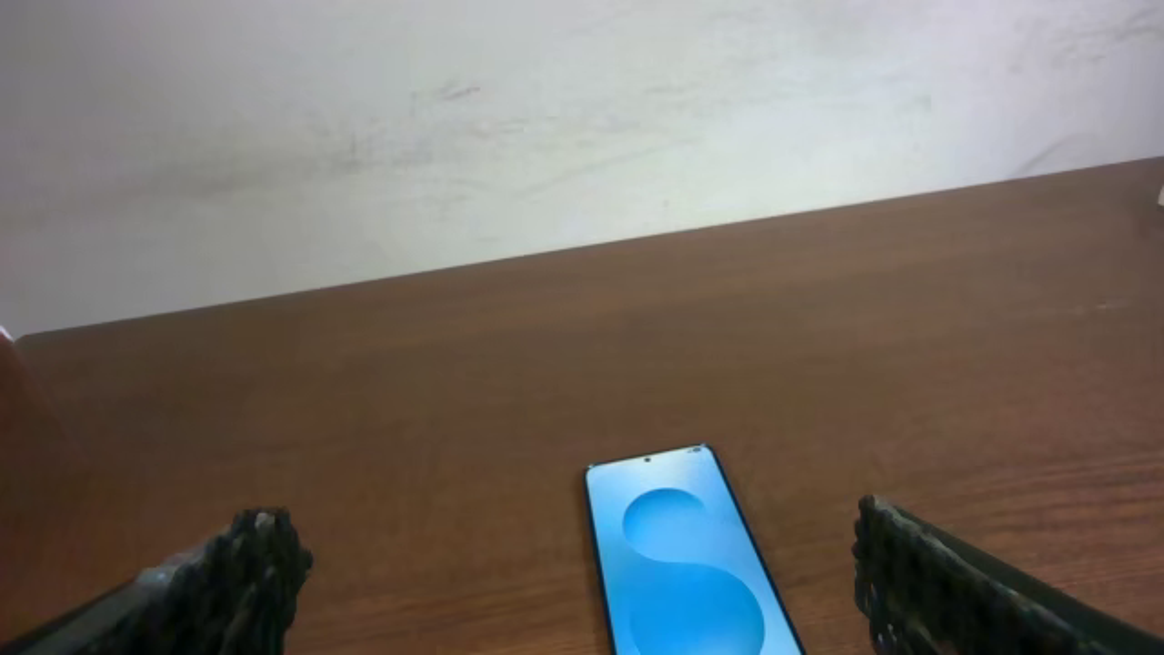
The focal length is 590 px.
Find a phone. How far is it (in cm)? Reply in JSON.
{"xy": [688, 590], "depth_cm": 26.0}
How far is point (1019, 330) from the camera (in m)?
0.404
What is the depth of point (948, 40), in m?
0.552
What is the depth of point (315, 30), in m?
0.503
